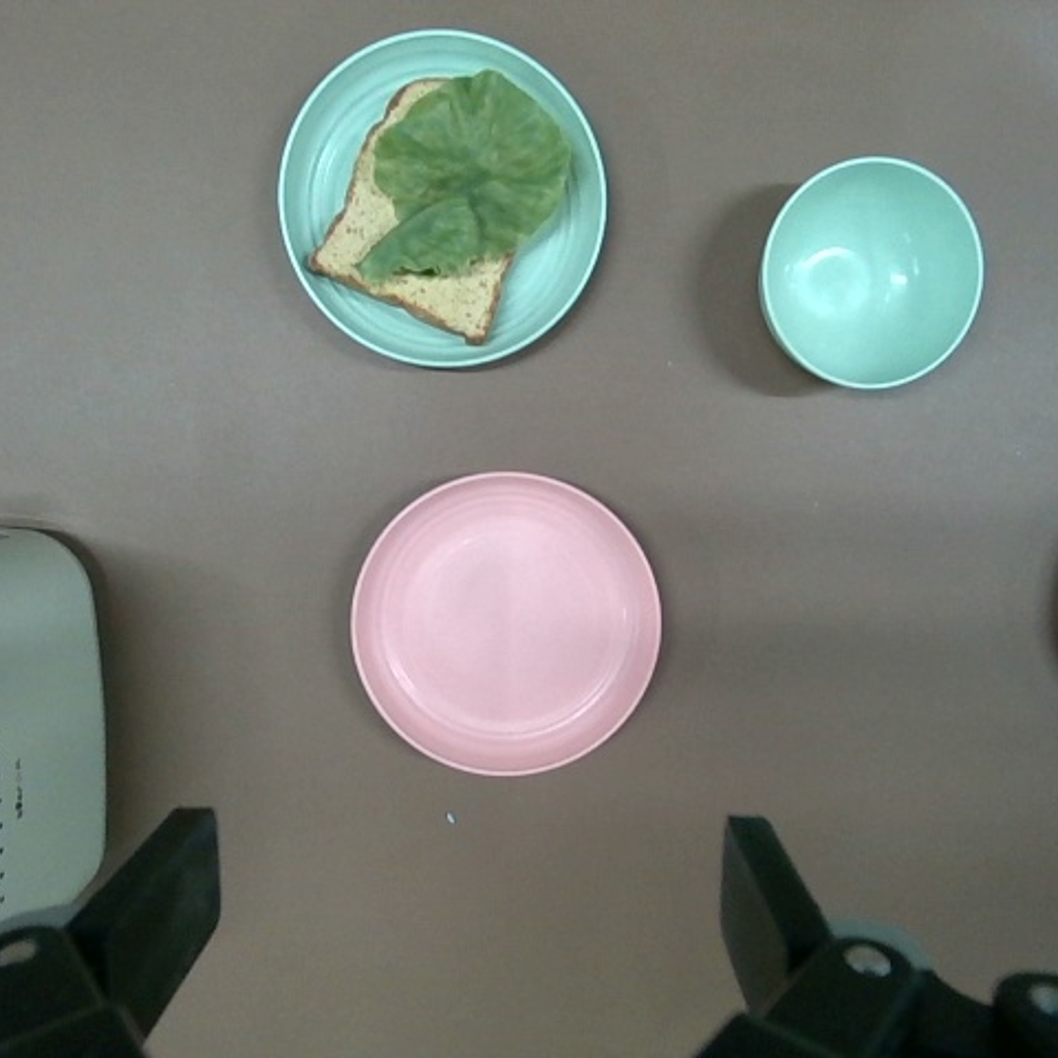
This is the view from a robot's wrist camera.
[INFO] the pink plate at (508, 616) physical width (centimetres): 19.9
[INFO] the pink plate at (508, 616) camera depth (centimetres): 57.1
[INFO] distance camera to the blue plate at (552, 270) (centimetres): 54.0
[INFO] the pink plate at (508, 616) → the blue plate at (552, 270) length (centimetres): 22.5
